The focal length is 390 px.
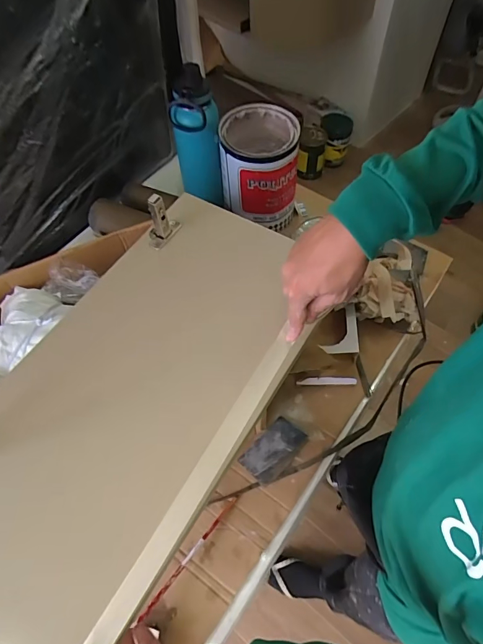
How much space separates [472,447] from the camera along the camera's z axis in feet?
1.003

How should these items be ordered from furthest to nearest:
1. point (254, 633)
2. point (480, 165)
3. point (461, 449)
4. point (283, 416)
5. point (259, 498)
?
point (254, 633), point (283, 416), point (259, 498), point (480, 165), point (461, 449)

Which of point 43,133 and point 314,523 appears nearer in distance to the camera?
point 43,133

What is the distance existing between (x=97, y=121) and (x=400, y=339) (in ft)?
2.449

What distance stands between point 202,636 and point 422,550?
34.7 cm

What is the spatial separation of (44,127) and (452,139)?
0.680 m

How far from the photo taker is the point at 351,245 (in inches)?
14.30

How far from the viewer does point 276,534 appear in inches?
23.07

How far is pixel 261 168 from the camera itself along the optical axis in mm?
782

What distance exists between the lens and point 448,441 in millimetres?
346

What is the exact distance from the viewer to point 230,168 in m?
0.805

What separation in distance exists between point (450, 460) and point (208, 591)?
43.1 centimetres

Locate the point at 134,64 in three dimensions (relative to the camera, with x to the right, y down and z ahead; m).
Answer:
(-0.201, -0.494, 0.835)

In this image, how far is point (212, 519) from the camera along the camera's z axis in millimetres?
604

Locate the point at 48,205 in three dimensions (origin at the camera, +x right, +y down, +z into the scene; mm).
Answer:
(-396, -236, 880)

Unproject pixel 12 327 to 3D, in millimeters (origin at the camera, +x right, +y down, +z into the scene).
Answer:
(-324, 13, 587)

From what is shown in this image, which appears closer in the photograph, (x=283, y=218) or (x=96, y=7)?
(x=96, y=7)

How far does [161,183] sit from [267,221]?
269 mm

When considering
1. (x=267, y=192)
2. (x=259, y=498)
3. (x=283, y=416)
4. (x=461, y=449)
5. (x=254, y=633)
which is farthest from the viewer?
(x=254, y=633)

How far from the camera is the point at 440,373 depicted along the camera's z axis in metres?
0.469

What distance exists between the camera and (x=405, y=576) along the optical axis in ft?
1.380

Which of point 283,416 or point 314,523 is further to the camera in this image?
point 314,523

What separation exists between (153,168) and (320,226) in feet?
2.438
